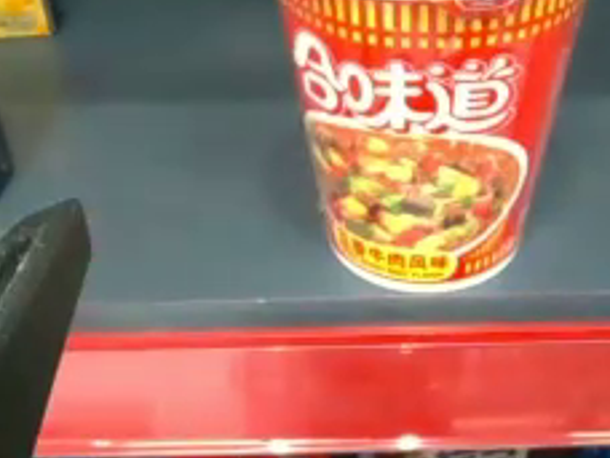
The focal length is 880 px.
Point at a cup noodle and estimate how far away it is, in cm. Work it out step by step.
Position in the image: (426, 73)
Endpoints: (288, 24), (555, 111)
Size in the image = √((555 - 288)² + (111 - 24)²) = 281 px
True size ≈ 7.1 cm
Distance from the camera = focal length × true size / size in the image = 880 × 7.1 / 281 = 22.2 cm
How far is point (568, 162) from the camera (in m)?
0.305
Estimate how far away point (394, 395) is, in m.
0.255
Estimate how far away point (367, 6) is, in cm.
19.3
